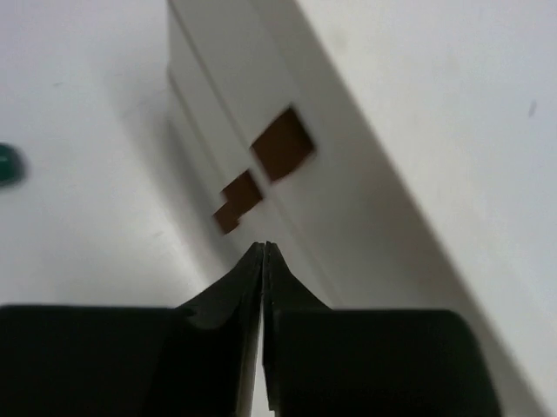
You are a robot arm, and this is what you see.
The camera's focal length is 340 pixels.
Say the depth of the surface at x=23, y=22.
Roughly 31.1 cm
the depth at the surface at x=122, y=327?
Roughly 3.3 cm
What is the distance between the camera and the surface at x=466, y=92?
Roughly 11.5 cm
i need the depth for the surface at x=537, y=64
Roughly 13.1 cm
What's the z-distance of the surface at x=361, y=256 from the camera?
Roughly 12.6 cm
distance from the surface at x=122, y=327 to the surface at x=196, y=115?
Roughly 22.8 cm
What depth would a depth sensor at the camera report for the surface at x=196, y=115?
Roughly 24.1 cm
